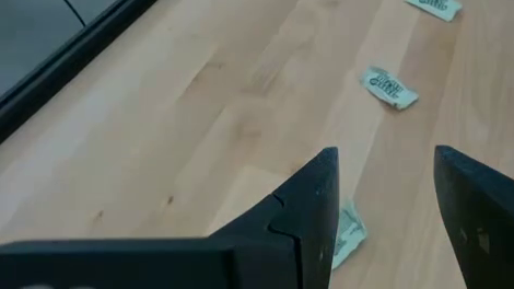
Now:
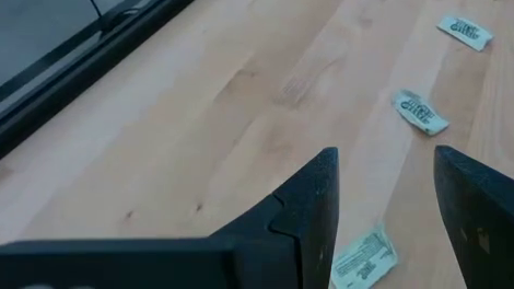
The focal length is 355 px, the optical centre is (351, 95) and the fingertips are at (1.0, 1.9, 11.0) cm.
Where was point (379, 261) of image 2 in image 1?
[349, 237]
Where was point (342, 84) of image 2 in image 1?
[311, 67]
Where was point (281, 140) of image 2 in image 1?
[250, 128]
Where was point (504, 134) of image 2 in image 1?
[476, 102]
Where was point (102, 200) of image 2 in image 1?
[72, 202]
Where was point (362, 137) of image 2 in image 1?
[331, 118]
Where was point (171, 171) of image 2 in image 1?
[141, 168]
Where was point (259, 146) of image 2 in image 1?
[228, 135]
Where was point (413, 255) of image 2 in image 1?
[383, 230]
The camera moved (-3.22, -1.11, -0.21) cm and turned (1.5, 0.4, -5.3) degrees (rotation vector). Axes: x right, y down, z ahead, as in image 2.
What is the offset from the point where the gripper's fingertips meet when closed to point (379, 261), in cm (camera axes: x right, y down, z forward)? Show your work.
Same point in image 1: (349, 237)
Lens distortion: small
Without the rotation = (349, 237) rotated by (-1.5, -0.4, 5.3) degrees = (333, 247)
Disparity in x = 333 − 379 = -46 px
Pixels from centre = 333 − 351 = -18 px
Depth = (focal length × move right − pixels from centre × move ahead) / disparity = (355 × (-3.22) − (-18) × (-0.21)) / (-46) = (-1143.1 − 3.78) / (-46) = -1146.88 / (-46) = 24.9 cm
Right of the camera = (x − centre x) × depth / focal length = (379 − 351) × 24.9 / 355 = 2.0 cm
Down from the camera = (y − centre y) × depth / focal length = (261 − 95) × 24.9 / 355 = 11.6 cm
Offset = (right, down, depth) − fingertips = (2.0, 11.6, 24.9) − (1.0, 1.9, 11.0) = (1.0, 9.7, 13.9) cm
Between the fingers? no
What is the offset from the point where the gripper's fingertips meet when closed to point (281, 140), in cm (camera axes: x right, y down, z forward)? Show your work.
Same point in image 1: (250, 128)
Lens distortion: small
Without the rotation = (250, 128) rotated by (-1.5, -0.4, 5.3) degrees = (244, 128)
Disparity in x = 244 − 281 = -37 px
Pixels from centre = 244 − 351 = -107 px
Depth = (focal length × move right − pixels from centre × move ahead) / disparity = (355 × (-3.22) − (-107) × (-0.21)) / (-37) = (-1143.1 − 22.47) / (-37) = -1165.57 / (-37) = 31.5 cm
Right of the camera = (x − centre x) × depth / focal length = (281 − 351) × 31.5 / 355 = -6.2 cm
Down from the camera = (y − centre y) × depth / focal length = (140 − 95) × 31.5 / 355 = 4.0 cm
Offset = (right, down, depth) − fingertips = (-6.2, 4.0, 31.5) − (1.0, 1.9, 11.0) = (-7.2, 2.1, 20.5) cm
Between the fingers? no
